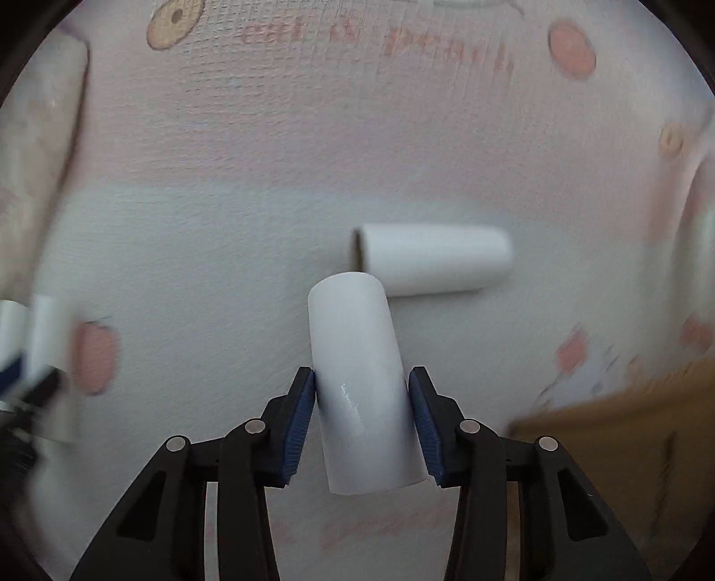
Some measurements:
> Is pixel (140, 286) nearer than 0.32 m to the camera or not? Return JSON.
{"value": true}
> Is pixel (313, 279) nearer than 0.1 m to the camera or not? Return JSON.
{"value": false}
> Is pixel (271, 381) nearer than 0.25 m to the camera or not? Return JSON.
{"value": true}
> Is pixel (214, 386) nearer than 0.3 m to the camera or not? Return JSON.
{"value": true}
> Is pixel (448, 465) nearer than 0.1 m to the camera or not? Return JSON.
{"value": true}
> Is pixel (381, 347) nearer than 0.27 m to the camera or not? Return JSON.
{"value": true}
